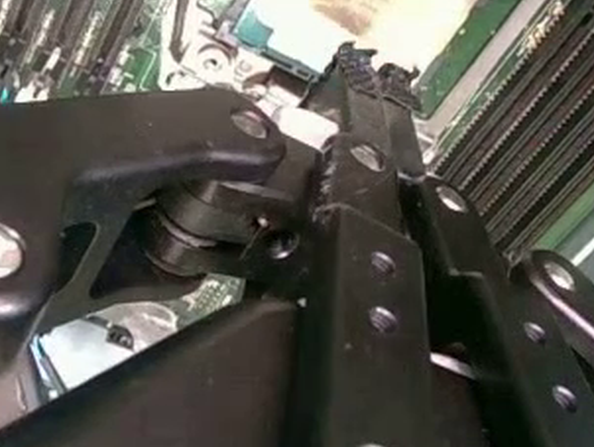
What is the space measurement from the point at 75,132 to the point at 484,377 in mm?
55

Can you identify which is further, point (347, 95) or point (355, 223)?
point (347, 95)

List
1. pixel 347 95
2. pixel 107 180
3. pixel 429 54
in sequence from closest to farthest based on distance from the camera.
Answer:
pixel 107 180, pixel 347 95, pixel 429 54

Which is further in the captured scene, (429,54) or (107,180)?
(429,54)

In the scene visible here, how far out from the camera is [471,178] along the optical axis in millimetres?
209

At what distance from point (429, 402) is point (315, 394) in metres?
0.012

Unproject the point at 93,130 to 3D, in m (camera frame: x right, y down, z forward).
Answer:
(-0.024, -0.011, 0.093)

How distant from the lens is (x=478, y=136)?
0.200 m

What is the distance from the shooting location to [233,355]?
0.255ft

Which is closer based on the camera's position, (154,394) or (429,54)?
(154,394)

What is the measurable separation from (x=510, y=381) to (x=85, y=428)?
4.6 centimetres

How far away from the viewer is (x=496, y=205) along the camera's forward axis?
0.701 feet

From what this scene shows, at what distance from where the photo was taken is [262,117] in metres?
0.116

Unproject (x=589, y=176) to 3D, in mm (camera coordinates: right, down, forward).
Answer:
(78, -13, 207)

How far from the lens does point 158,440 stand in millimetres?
65

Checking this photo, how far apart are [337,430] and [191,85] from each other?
0.138 m

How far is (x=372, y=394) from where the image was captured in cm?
7.2

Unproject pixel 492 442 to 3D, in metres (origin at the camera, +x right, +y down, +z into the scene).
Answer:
(0.021, 0.023, 0.085)

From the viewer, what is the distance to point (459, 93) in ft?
0.633

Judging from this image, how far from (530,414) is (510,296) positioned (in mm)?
23

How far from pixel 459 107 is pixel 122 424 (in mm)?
149

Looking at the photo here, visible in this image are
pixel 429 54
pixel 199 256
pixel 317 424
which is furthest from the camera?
pixel 429 54

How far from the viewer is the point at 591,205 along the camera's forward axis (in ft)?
0.702
